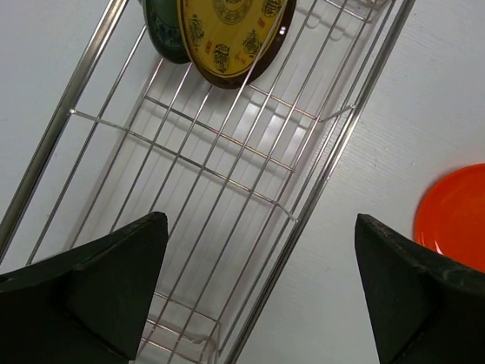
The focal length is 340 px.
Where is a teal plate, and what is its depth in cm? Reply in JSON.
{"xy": [162, 7], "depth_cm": 23.7}
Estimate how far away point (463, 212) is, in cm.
37.7
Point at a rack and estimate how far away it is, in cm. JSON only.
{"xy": [142, 138], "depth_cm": 34.6}
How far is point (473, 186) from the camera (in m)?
0.37
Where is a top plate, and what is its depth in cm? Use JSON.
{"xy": [229, 9], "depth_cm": 27.1}
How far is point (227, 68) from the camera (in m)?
0.29
